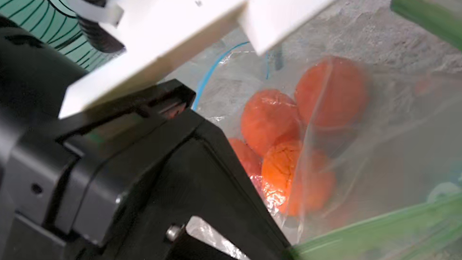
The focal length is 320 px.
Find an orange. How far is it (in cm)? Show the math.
Location: (272, 124)
Opposite edges: (242, 132), (296, 106)
Apparent span = √((296 - 242)² + (132 - 106)²) = 60 px
True span ≈ 6.2 cm
Distance = focal length × true span / apparent span = 320 × 6.2 / 60 = 33.1 cm
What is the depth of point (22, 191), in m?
0.083
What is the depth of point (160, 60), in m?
0.097
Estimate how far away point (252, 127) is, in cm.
33.4
